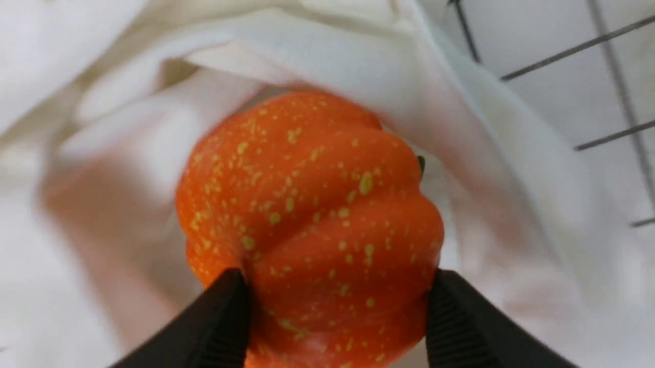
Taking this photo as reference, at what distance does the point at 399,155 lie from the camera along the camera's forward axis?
0.105m

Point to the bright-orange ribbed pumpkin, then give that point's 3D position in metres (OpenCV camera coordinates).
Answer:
[311,219], at (-0.004, 0.006, 0.096)

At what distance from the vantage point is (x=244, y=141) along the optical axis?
10.6 centimetres

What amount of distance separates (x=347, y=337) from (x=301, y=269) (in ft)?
0.063

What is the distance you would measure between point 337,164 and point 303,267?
2.2 cm

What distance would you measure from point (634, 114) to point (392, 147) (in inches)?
5.56

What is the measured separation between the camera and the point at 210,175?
10.8 cm

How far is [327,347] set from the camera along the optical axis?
3.94 inches

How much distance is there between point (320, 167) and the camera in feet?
0.315

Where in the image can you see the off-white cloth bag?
(369, 56)

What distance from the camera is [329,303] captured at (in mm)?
95

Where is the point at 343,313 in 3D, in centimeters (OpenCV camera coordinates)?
(0.3, 2.6, 9.6)

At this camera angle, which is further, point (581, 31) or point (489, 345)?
point (581, 31)

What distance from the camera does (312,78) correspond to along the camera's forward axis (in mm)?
133

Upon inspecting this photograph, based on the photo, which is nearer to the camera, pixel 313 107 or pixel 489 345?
pixel 489 345

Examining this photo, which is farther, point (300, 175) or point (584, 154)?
point (584, 154)

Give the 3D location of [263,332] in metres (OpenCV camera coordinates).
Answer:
(-0.015, 0.032, 0.103)

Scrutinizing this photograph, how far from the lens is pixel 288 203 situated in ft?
0.308

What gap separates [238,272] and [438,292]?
48 mm
